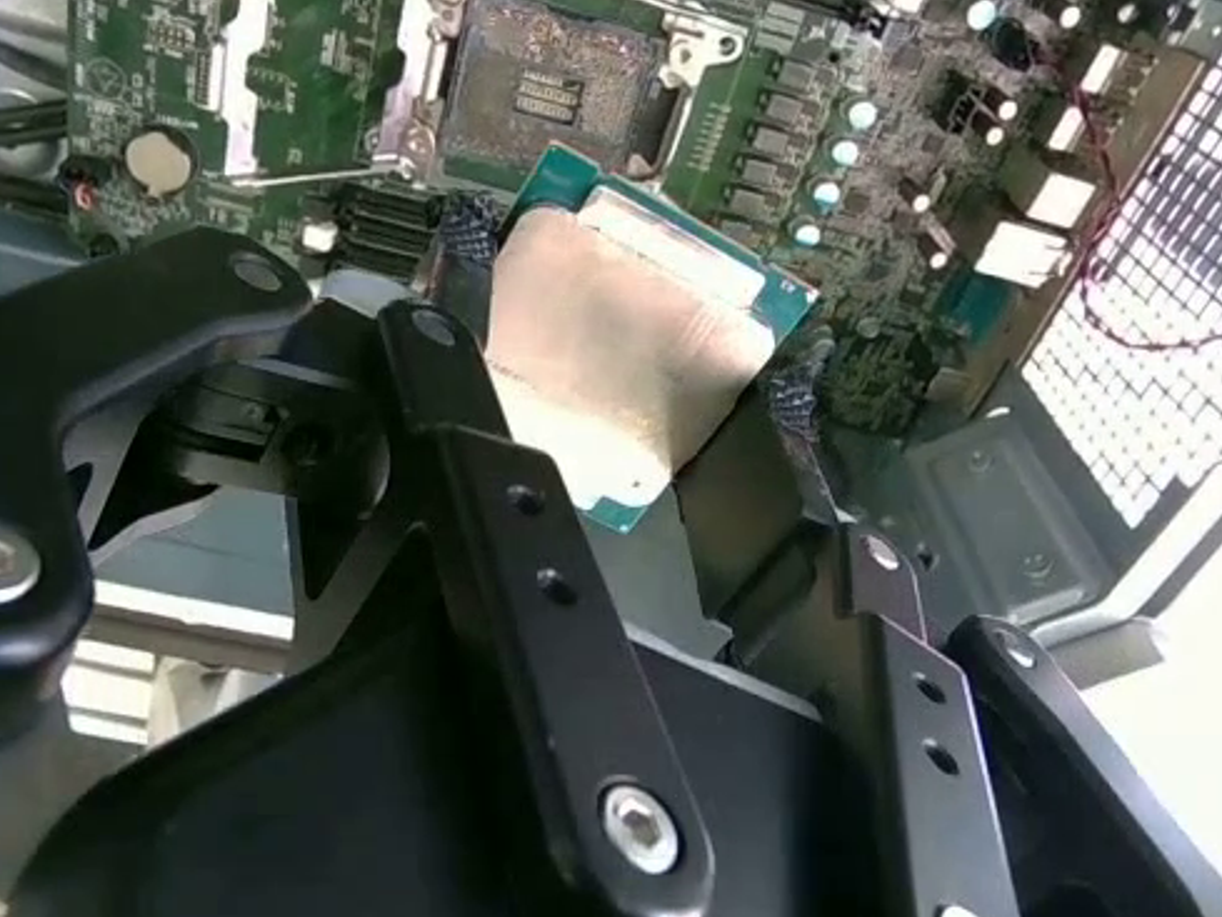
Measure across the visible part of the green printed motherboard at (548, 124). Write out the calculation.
Physical span ~ 29.9 cm
Edges: (71, 124), (1040, 124)
Span in the image = 1040 - 71 = 969 px
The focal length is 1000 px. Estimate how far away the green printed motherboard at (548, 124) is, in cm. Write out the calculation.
Depth = focal length * physical span / span in the image = 1000 * 29.9 / 969 = 30.9 cm
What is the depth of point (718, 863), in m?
0.07
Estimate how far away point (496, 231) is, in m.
0.14
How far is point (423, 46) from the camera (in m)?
0.29
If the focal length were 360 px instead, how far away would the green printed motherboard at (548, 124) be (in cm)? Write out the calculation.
Depth = focal length * physical span / span in the image = 360 * 29.9 / 969 = 11.1 cm
